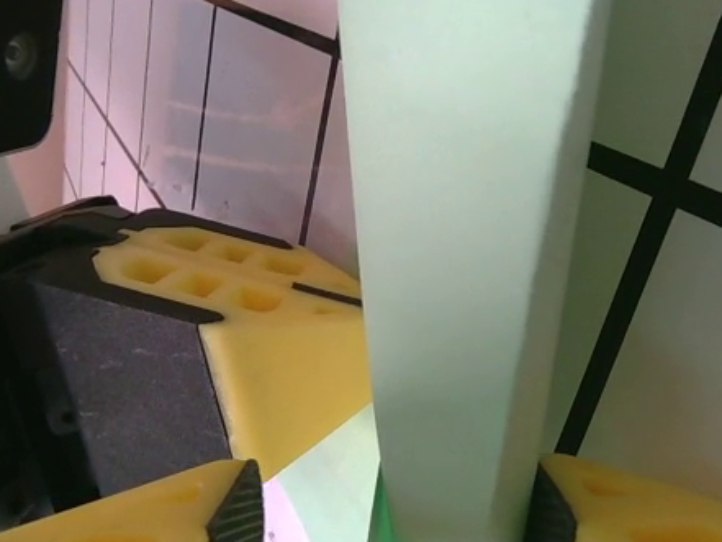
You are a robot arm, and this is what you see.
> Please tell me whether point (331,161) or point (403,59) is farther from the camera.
Point (331,161), it's more distant.
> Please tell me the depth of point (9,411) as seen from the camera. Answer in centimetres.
That's 13.3 centimeters.
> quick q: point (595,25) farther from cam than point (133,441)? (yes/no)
no
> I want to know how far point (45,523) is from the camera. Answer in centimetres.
Roughly 7.3 centimeters.
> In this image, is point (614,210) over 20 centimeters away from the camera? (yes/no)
no
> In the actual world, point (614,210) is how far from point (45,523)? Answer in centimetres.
Around 8.3 centimeters, point to point.
